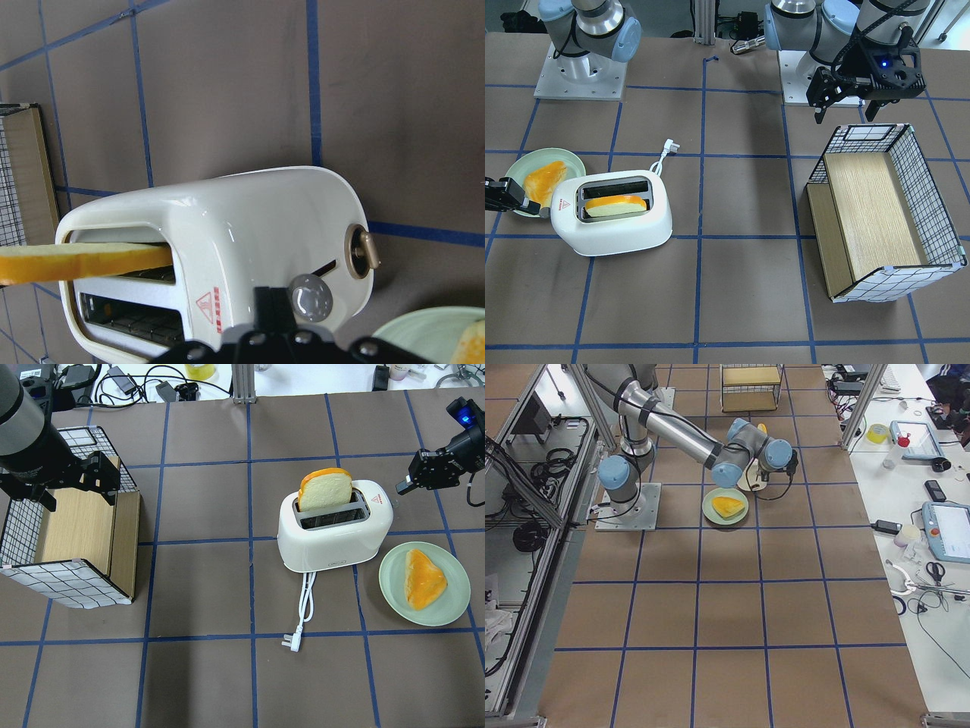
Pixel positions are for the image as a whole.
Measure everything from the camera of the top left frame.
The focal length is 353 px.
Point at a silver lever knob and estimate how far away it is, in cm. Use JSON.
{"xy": [313, 296], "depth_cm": 17.5}
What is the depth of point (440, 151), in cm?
25.5
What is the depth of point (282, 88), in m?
0.326
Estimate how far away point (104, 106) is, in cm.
51.0
